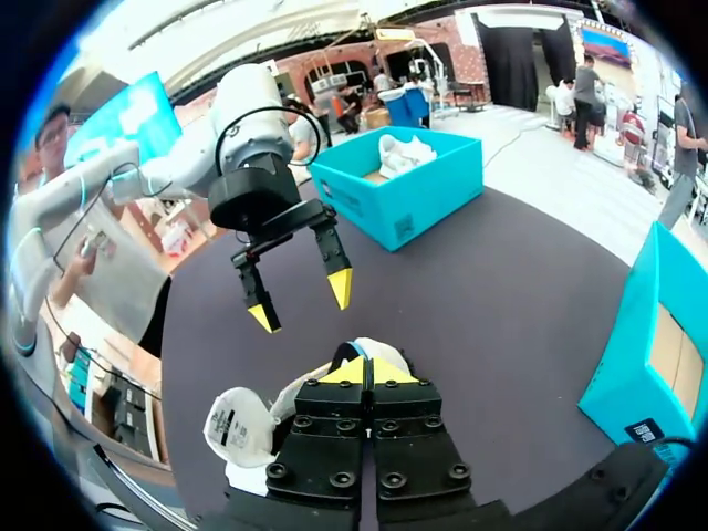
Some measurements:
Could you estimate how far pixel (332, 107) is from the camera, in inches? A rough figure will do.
Close to 159 inches.

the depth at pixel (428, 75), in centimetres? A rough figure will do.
Pixel (428, 75) sits about 363 centimetres away.

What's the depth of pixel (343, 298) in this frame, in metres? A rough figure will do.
About 0.22 metres.

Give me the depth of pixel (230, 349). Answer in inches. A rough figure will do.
I'd estimate 15 inches.

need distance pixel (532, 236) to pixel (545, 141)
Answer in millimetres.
Approximately 3986 millimetres.

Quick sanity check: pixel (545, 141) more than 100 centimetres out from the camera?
Yes.

